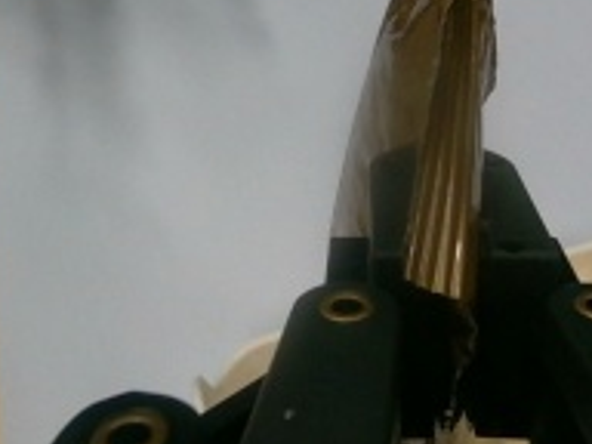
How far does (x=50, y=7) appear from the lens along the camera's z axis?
1.355ft

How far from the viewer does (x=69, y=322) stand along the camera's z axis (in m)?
0.315

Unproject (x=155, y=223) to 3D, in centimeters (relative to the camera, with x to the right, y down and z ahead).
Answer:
(-6.8, 0.0, 34.1)

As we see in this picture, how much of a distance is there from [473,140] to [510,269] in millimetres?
21

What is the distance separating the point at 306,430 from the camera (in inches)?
2.27

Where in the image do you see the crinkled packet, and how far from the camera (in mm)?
[427,94], 102 mm

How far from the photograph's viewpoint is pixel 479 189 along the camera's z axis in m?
0.087

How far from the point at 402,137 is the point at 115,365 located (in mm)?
232

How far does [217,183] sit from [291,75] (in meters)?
0.085

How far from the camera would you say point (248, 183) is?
1.164 ft

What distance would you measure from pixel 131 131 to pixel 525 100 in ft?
0.751

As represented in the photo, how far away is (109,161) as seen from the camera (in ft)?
1.177

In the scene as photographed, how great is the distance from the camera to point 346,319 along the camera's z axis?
72 millimetres

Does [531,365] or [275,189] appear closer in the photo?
[531,365]

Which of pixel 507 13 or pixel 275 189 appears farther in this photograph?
pixel 507 13

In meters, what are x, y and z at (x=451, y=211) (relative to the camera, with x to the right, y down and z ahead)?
(0.019, -0.001, 0.082)

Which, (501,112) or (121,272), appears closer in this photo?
(121,272)

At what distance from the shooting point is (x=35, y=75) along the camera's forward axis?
38.6cm
